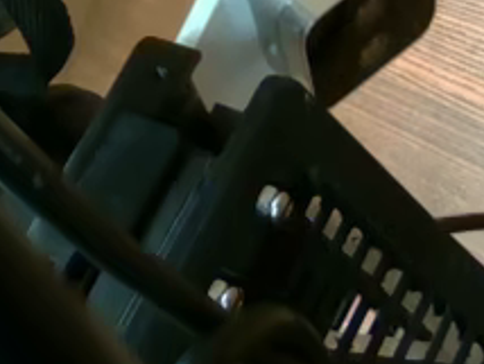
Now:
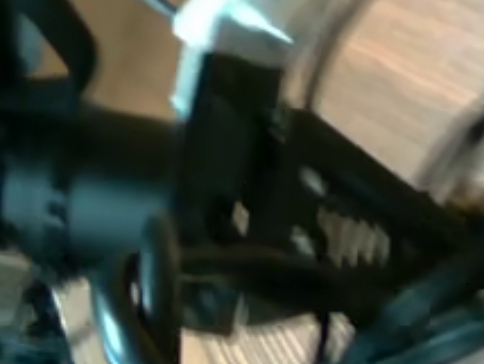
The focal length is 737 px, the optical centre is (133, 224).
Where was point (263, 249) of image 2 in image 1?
moved
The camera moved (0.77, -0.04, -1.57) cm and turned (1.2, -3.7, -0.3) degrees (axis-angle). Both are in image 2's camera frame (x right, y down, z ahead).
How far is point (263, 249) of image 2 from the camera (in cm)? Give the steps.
In image 1: it moved, so can't triangulate
Estimated depth ≈ 21.5 cm
